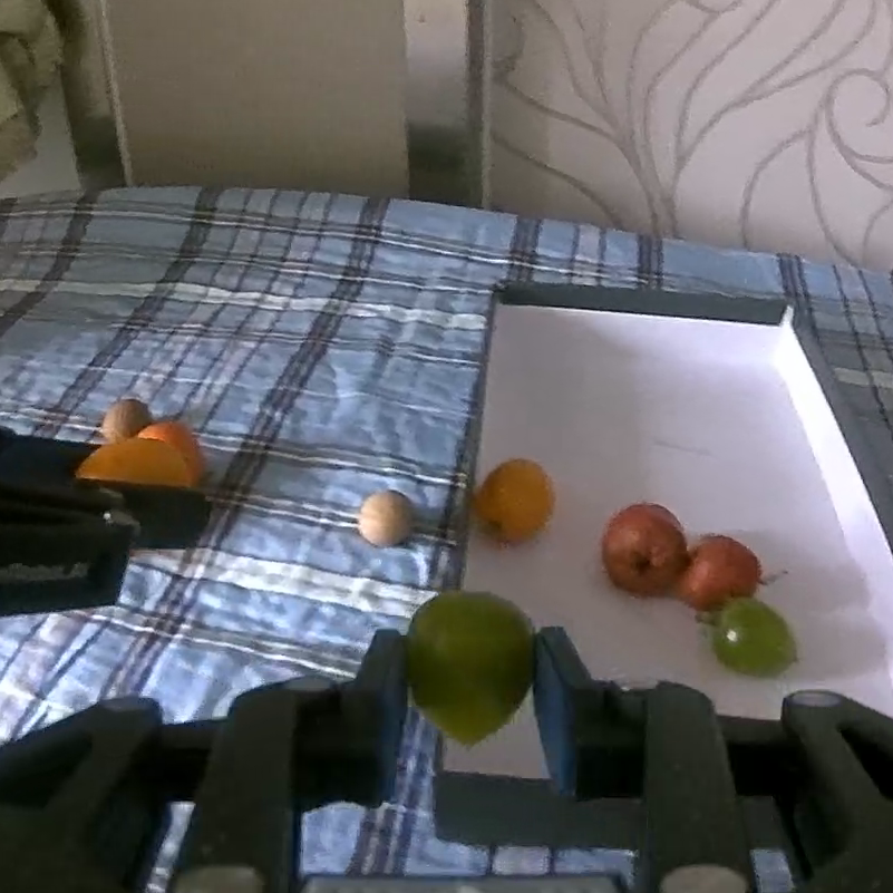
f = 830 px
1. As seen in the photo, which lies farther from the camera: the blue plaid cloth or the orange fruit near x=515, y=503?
blue plaid cloth
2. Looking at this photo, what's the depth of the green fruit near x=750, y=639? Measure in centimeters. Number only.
27.4
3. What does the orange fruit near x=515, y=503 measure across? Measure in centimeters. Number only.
3.1
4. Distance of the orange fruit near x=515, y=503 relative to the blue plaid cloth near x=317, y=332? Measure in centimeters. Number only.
20.9
